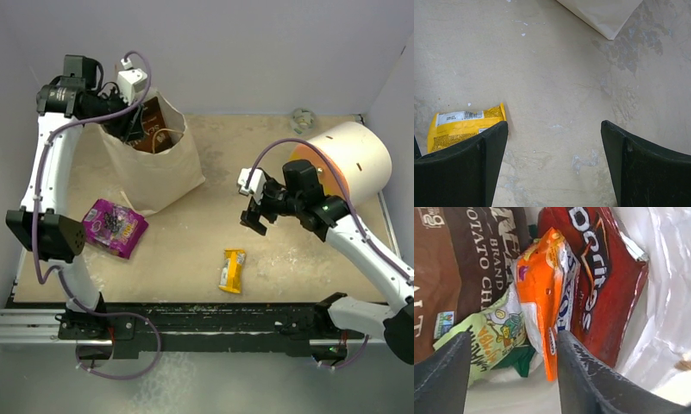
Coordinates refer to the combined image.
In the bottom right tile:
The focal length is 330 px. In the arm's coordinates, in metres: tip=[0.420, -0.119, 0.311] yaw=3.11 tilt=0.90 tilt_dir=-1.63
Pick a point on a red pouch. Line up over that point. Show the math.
Red pouch: pixel (600, 267)
Spot straight below the gripper: (515, 320)
Offset right in the picture ~ 0.076 m
Offset up in the picture ~ 0.050 m
Picture right, in the arm's axes = (cos(yaw), sin(yaw)) = (cos(3.11), sin(3.11)) = (-1.000, 0.032)
Picture up, in the arm's axes = (-sin(yaw), cos(yaw)) = (-0.032, -1.000)
Move = offset right * picture right + offset up * picture up = 0.076 * (-1.000, 0.032) + 0.050 * (-0.032, -1.000) = (-0.078, -0.048) m
Target = tip + move = (0.420, -0.119) + (-0.078, -0.048) = (0.342, -0.167) m
Length of the move = sqrt((-0.078)**2 + (-0.048)**2) = 0.092 m
Lined up to begin with (within 0.02 m)? 0.092 >= 0.02, so no
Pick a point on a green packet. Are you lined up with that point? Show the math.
Green packet: pixel (483, 337)
Spot straight below the gripper: (515, 320)
Offset right in the picture ~ -0.030 m
Offset up in the picture ~ -0.015 m
Picture right, in the arm's axes = (cos(yaw), sin(yaw)) = (cos(3.11), sin(3.11)) = (-1.000, 0.032)
Picture up, in the arm's axes = (-sin(yaw), cos(yaw)) = (-0.032, -1.000)
Move = offset right * picture right + offset up * picture up = -0.030 * (-1.000, 0.032) + (-0.015) * (-0.032, -1.000) = (0.030, 0.014) m
Target = tip + move = (0.420, -0.119) + (0.030, 0.014) = (0.450, -0.105) m
Length of the move = sqrt(0.030**2 + 0.014**2) = 0.033 m
Lined up (within 0.02 m)? 0.033 >= 0.02, so no
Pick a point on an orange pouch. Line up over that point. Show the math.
Orange pouch: pixel (542, 288)
Spot straight below the gripper: (515, 320)
Offset right in the picture ~ 0.022 m
Offset up in the picture ~ 0.030 m
Picture right, in the arm's axes = (cos(yaw), sin(yaw)) = (cos(3.11), sin(3.11)) = (-1.000, 0.032)
Picture up, in the arm's axes = (-sin(yaw), cos(yaw)) = (-0.032, -1.000)
Move = offset right * picture right + offset up * picture up = 0.022 * (-1.000, 0.032) + 0.030 * (-0.032, -1.000) = (-0.023, -0.029) m
Target = tip + move = (0.420, -0.119) + (-0.023, -0.029) = (0.397, -0.148) m
Length of the move = sqrt((-0.023)**2 + (-0.029)**2) = 0.037 m
Lined up to begin with (within 0.02 m)? 0.037 >= 0.02, so no
